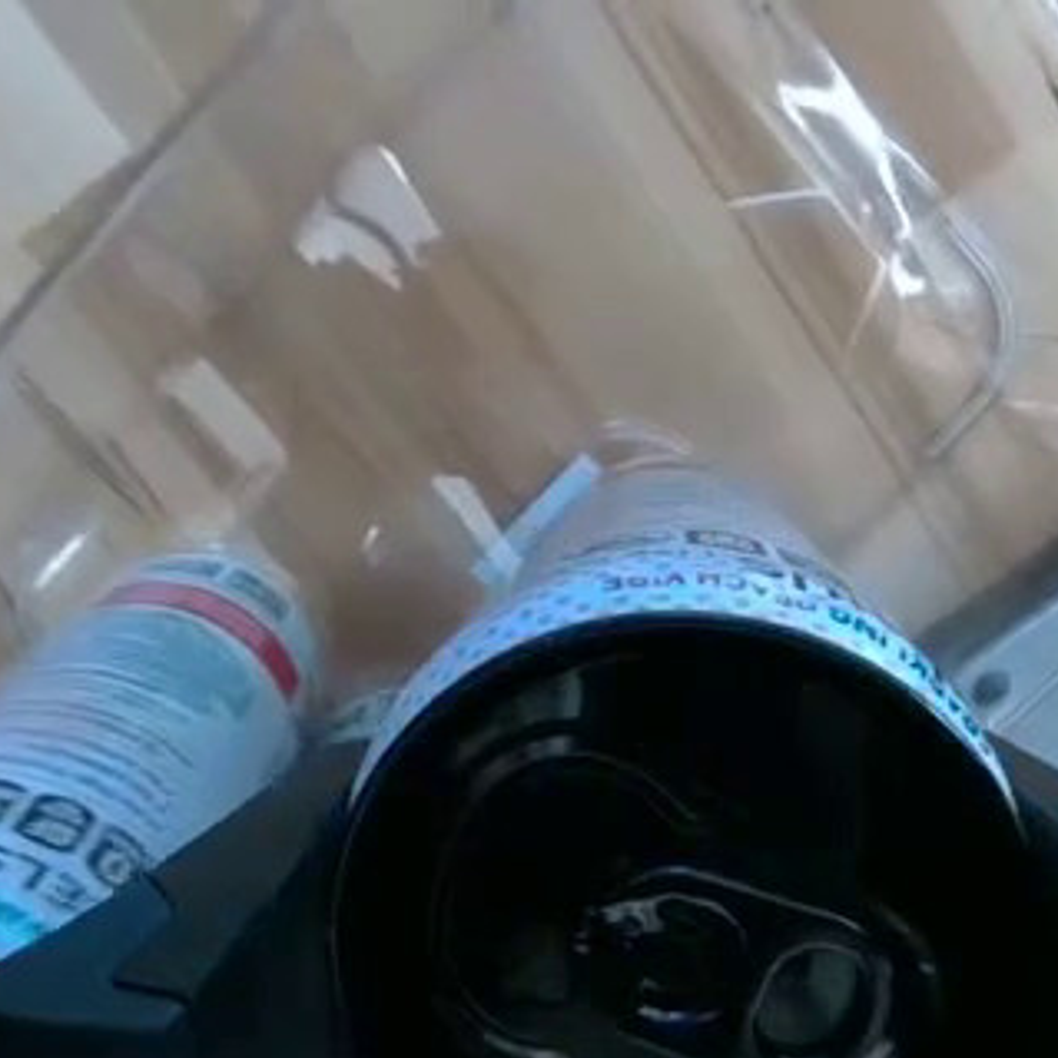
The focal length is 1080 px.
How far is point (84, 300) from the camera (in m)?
0.24
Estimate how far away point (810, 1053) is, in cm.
8.7
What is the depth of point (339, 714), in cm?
25.1
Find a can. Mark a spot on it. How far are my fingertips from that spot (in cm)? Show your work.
Where the fingertips would meet: at (662, 781), depth ~ 10.9 cm
Can: at (681, 960), depth ~ 8.6 cm
Forward = object depth - fingertip depth = 8.6 - 10.9 = -2.3 cm
Right of the fingertips ~ -0.1 cm
Down from the fingertips ~ 1.0 cm
Total distance = sqrt(forward**2 + right**2 + down**2) = sqrt((-2.3)**2 + (-0.1)**2 + 1.0**2) = 2.5 cm
